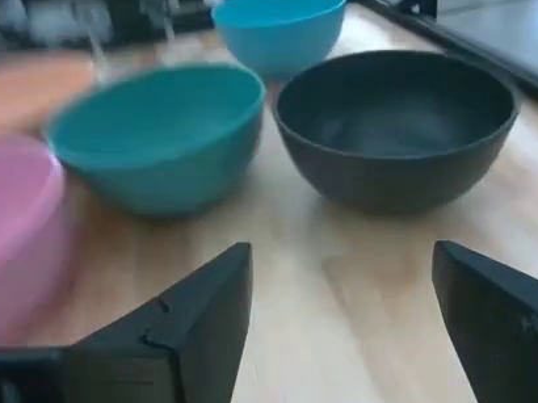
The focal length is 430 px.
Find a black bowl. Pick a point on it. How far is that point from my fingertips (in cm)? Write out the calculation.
Where the fingertips would meet: at (341, 256), depth: about 10.9 cm
Black bowl: at (399, 122), depth: about 33.2 cm
Ahead = object depth - fingertip depth = 33.2 - 10.9 = 22.3 cm
Right of the fingertips: about 6.7 cm
Down from the fingertips: about -6.6 cm
Distance = sqrt(ahead^2 + right^2 + down^2) = sqrt(22.3^2 + 6.7^2 + (-6.6)^2) = 24.2 cm
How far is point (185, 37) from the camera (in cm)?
67.8
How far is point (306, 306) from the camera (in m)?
0.238
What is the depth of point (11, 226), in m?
0.290
